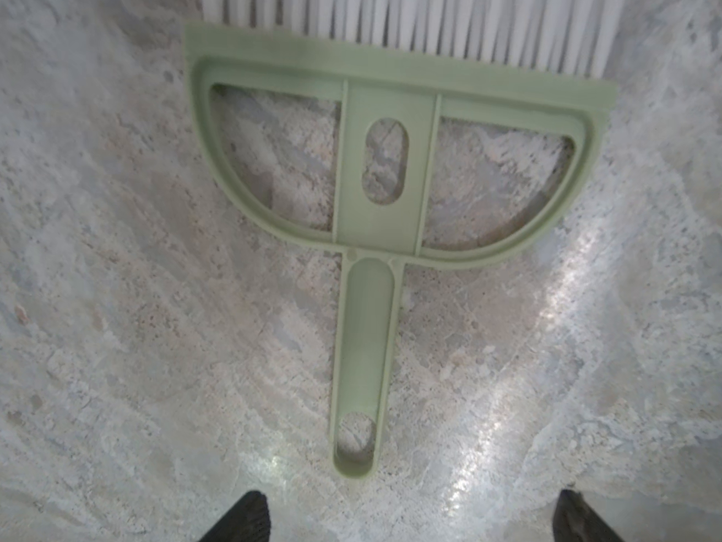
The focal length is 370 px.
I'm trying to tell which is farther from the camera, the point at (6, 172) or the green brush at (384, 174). When the point at (6, 172) and the green brush at (384, 174) are compared by camera distance, the farther is the point at (6, 172).
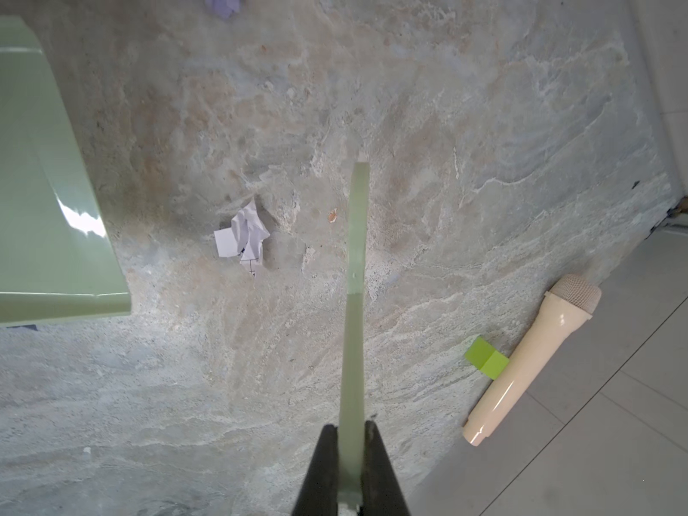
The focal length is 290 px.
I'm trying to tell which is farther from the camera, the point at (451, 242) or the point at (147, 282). When the point at (451, 242) and the point at (147, 282) are compared by camera distance, the farther is the point at (451, 242).
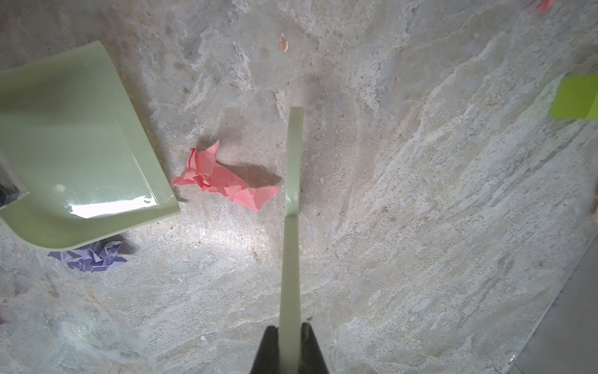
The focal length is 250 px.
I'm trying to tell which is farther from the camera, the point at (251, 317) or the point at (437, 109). When the point at (251, 317) and the point at (437, 109) are compared by camera distance, the farther is the point at (251, 317).
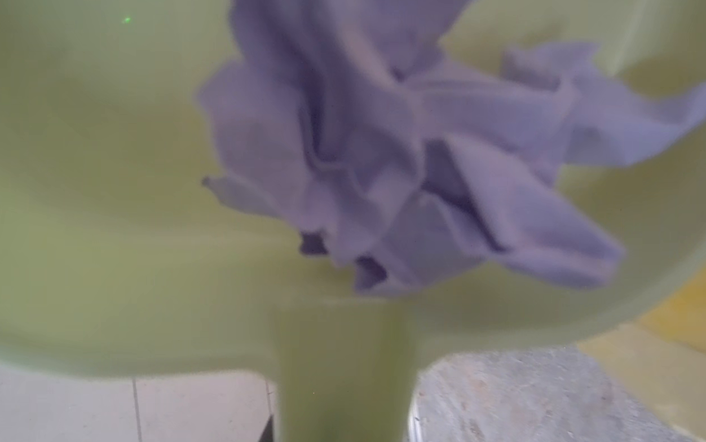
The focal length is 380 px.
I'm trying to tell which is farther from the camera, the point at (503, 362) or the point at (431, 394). When the point at (503, 362) and the point at (431, 394) are compared by camera distance, the farther is the point at (431, 394).
